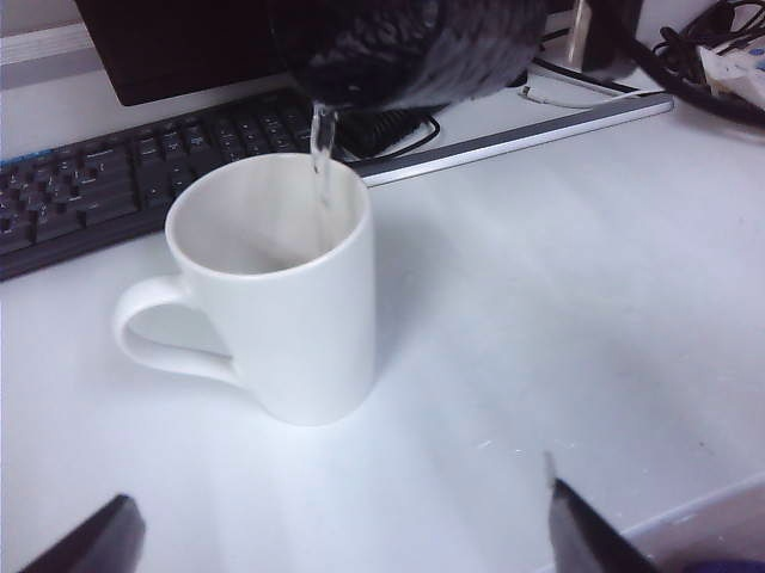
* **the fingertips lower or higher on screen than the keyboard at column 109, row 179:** Lower
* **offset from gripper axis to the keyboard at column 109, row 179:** Left 21 centimetres; down 5 centimetres
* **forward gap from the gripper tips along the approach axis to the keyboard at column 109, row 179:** 34 centimetres
